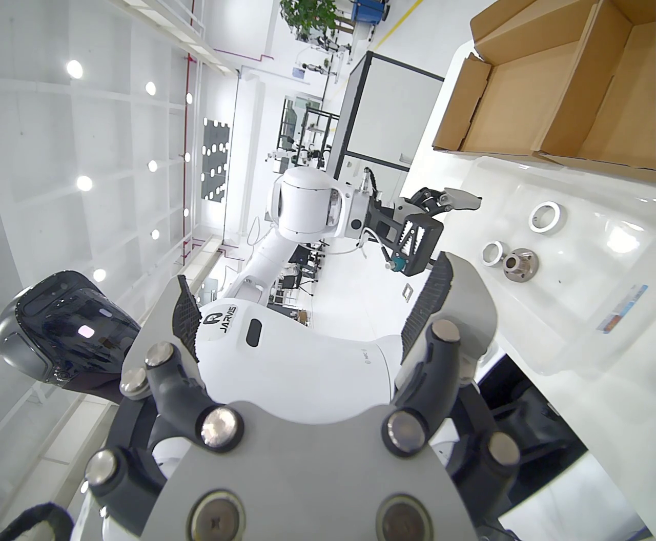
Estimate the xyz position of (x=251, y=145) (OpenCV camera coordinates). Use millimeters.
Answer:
(-1491, -2770, 5728)

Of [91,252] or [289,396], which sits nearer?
[289,396]

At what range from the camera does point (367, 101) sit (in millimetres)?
947

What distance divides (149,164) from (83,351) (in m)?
5.50

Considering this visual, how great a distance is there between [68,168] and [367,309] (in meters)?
4.42

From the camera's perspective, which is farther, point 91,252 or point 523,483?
point 91,252

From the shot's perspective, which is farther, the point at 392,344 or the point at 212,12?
the point at 212,12

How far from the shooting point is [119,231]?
4315 mm

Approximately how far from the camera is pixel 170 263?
5.95 m

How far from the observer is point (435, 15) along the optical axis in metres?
2.18

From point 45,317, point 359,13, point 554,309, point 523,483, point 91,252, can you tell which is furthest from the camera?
point 91,252

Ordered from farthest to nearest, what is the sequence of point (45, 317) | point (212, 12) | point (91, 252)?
1. point (212, 12)
2. point (91, 252)
3. point (45, 317)

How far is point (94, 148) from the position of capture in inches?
137.70

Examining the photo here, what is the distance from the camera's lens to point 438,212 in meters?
0.34

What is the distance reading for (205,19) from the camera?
182.79 inches

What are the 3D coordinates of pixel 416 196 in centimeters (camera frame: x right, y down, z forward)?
(14.5, -9.4, 34.2)

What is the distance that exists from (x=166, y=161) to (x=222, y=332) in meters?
5.97

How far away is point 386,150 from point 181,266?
6.57 meters

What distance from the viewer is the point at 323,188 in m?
0.35

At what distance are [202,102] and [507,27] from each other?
6.62 m

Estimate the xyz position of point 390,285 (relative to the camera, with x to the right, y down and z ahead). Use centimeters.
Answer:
(78.1, 23.1, 254.6)

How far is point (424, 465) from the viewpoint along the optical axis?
4.9 centimetres

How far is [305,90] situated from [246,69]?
52.00 inches
